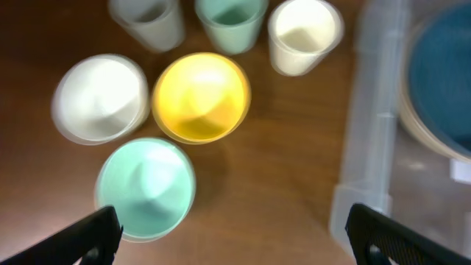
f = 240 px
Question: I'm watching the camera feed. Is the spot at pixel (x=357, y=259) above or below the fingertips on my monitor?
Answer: below

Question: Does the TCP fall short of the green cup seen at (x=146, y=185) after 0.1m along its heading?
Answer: yes

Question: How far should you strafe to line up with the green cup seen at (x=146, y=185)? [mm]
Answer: 126mm to the left

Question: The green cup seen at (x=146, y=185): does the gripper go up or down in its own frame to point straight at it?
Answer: down

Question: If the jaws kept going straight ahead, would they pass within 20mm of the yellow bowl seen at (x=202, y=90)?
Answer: no

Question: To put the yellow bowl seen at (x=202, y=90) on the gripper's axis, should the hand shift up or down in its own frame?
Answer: down

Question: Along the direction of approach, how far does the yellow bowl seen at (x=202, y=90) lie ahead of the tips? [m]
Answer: 0.275m

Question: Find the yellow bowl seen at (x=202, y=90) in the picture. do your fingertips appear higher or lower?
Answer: lower

